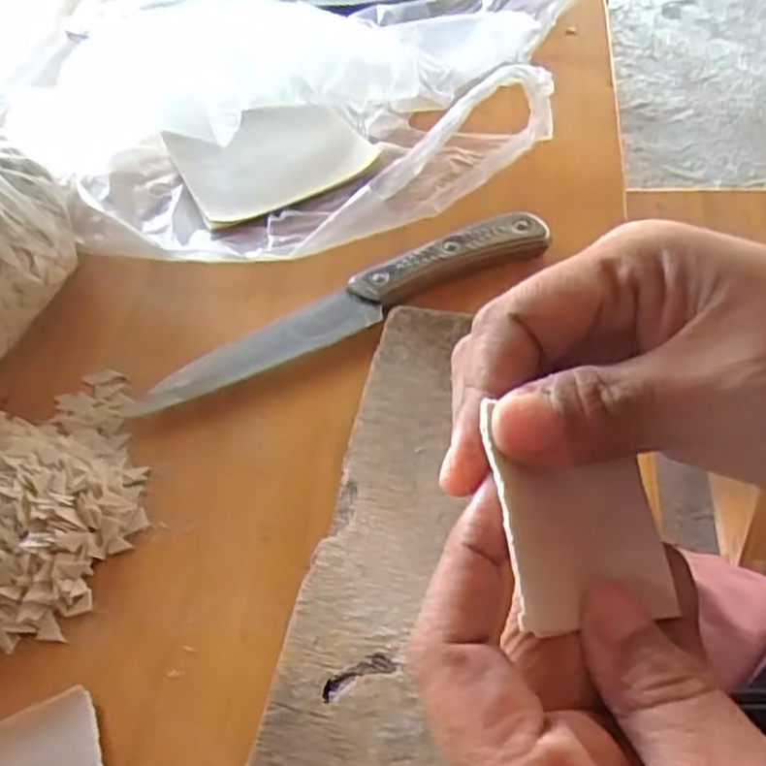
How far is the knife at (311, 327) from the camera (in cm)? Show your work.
Opposite edges: (125, 412), (547, 224)
Physical size parallel to the image plane ≈ 21.0 cm
Size in the image = √((547 - 125)² + (412 - 224)²) = 462 px
Focal length ≈ 760 px
Depth = focal length · physical size / size in the image = 760 · 21.0 / 462 = 34.5 cm
